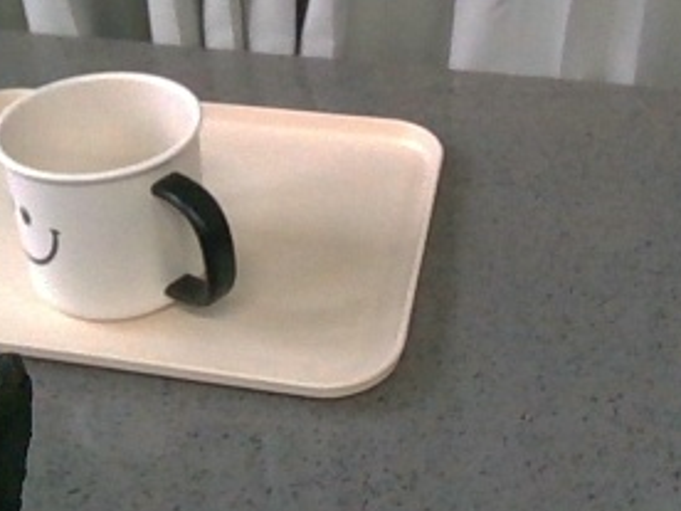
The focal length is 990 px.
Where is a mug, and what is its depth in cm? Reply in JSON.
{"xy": [124, 235], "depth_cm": 42.9}
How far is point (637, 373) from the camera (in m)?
0.435
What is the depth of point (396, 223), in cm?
53.3
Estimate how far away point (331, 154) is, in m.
0.593
